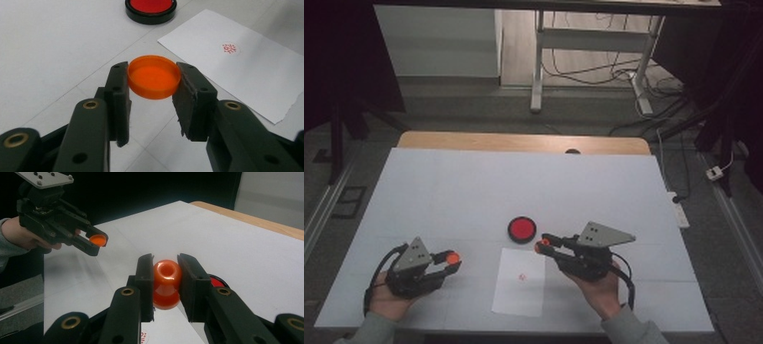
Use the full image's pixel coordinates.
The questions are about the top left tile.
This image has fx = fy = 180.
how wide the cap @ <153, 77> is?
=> about 1.0 in
